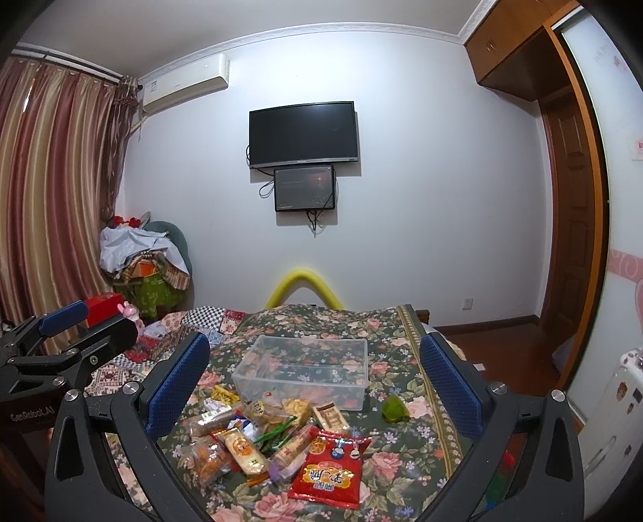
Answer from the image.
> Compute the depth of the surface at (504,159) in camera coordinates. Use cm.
It's 136cm away.
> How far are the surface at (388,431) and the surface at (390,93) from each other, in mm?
Estimated: 1869mm.
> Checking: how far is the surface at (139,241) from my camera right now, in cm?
The surface at (139,241) sits about 149cm away.
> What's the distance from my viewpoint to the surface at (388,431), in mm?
Around 342mm.
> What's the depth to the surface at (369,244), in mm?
It's roughly 1645mm from the lens.
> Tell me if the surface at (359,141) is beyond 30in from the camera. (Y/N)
Y
